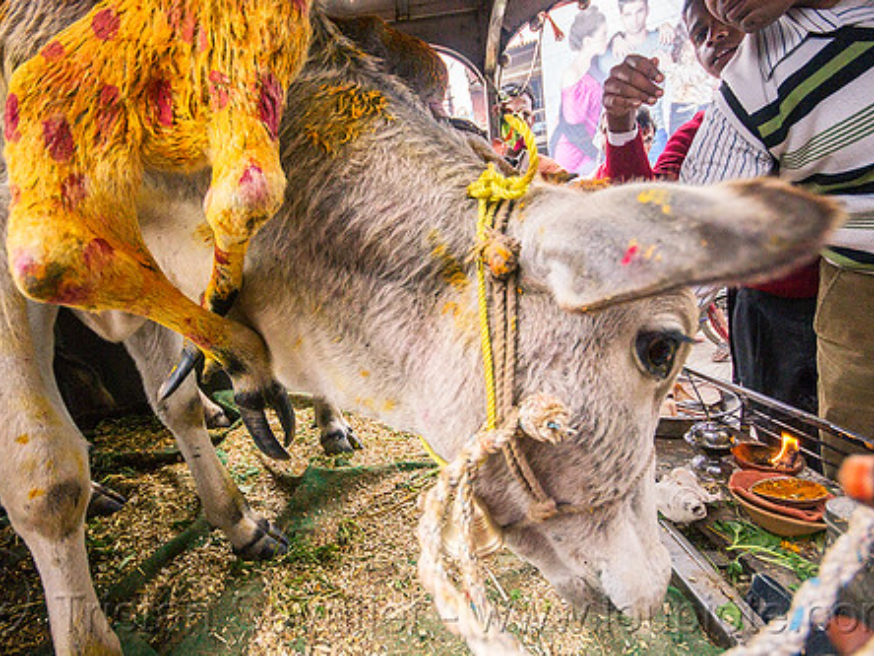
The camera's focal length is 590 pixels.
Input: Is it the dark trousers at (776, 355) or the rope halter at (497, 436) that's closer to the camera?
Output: the rope halter
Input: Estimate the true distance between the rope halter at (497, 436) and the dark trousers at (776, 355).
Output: approximately 44.5 inches
